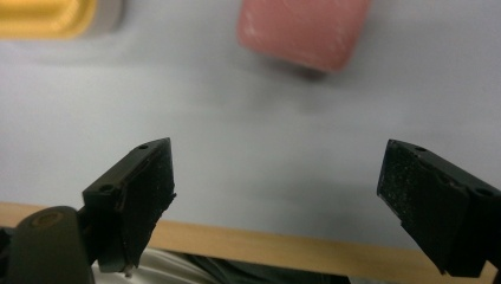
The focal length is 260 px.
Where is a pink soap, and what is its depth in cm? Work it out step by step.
Position in the image: (303, 31)
Opposite edges: (238, 36), (358, 36)
Span in pixels = 358 - 238 = 120 px
True span ≈ 5.1 cm
Distance = focal length × true span / span in pixels = 260 × 5.1 / 120 = 11.1 cm
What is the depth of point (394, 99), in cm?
13.8
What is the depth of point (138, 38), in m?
0.147
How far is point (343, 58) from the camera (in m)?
0.109
